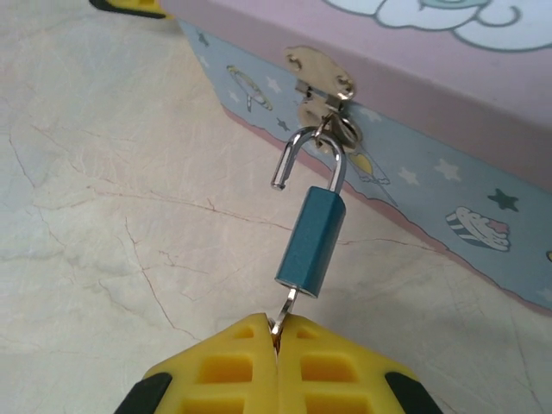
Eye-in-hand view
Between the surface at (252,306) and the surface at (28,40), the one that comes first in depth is the surface at (252,306).
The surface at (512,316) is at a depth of 10.5 cm.
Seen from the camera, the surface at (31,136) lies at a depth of 21.1 cm.
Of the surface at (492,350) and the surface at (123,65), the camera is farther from the surface at (123,65).
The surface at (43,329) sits 14.4 cm from the camera.
